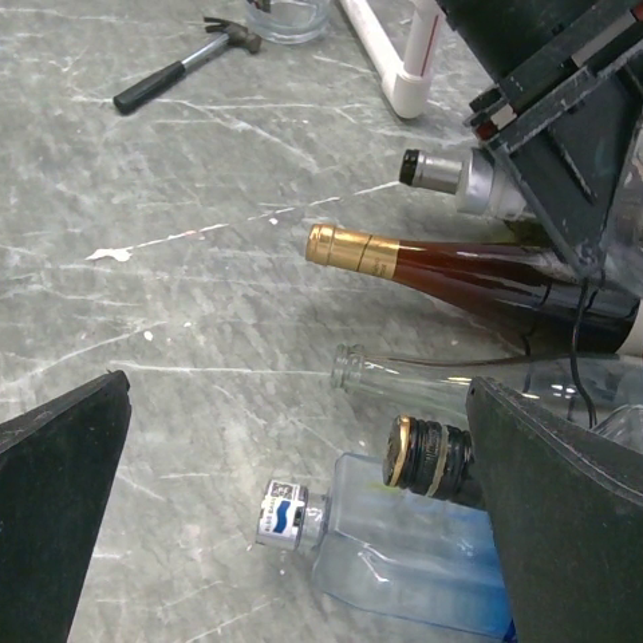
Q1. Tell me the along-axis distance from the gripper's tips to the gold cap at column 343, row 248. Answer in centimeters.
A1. 21.3 centimetres

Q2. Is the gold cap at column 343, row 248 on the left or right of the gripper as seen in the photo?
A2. Right

